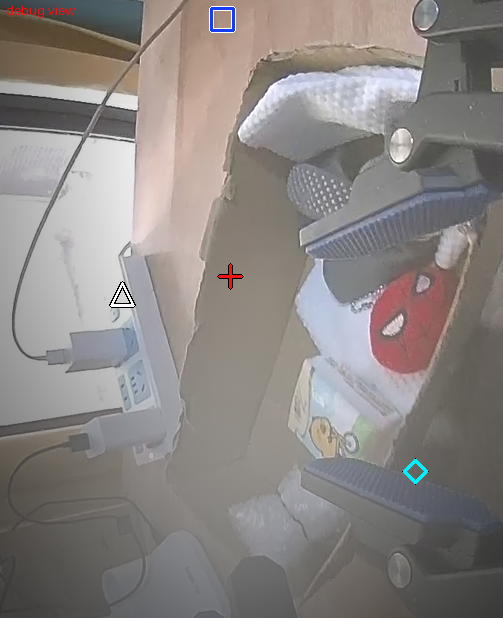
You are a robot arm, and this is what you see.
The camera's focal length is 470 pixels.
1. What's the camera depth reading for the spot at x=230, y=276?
25.2 cm
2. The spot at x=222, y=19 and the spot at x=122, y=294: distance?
26.0 cm
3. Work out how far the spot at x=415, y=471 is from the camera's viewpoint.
23.1 cm
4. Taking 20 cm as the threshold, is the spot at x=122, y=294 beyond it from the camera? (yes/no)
yes
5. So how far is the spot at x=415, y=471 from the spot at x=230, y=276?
14.7 cm
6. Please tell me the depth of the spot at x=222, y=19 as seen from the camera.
32.5 cm
